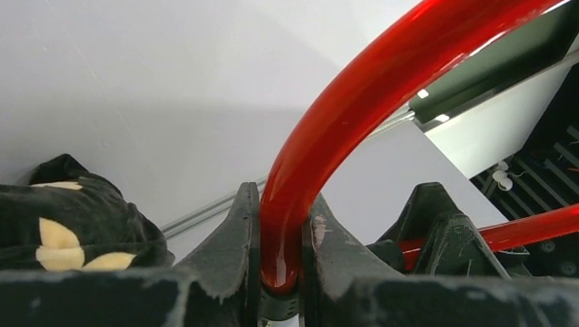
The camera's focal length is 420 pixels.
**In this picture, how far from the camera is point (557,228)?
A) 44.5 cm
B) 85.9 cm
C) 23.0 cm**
C

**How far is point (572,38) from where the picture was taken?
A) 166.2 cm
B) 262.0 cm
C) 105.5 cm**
A

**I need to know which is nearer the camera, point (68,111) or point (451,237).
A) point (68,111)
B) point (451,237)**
B

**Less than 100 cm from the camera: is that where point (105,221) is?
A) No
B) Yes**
B

